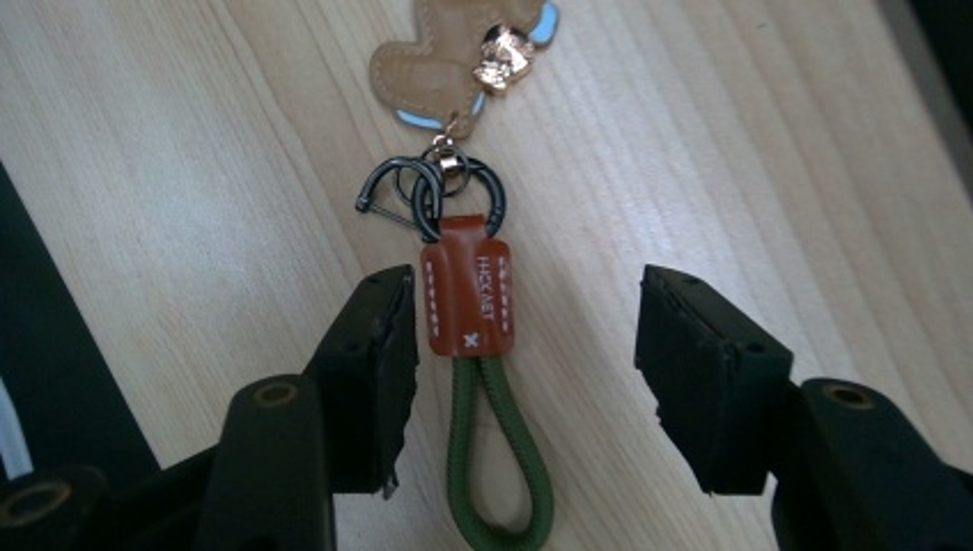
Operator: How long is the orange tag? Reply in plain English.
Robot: Around 1.5 in, longest side.
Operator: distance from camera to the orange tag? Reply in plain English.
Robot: 5.5 in from the camera.
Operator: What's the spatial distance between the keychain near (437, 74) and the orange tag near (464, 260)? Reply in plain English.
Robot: It comes to 2.2 in.
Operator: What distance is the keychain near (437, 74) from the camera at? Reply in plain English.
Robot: 5.7 in, roughly.
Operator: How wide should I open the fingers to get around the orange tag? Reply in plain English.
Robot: I'd put it at 0.9 in.
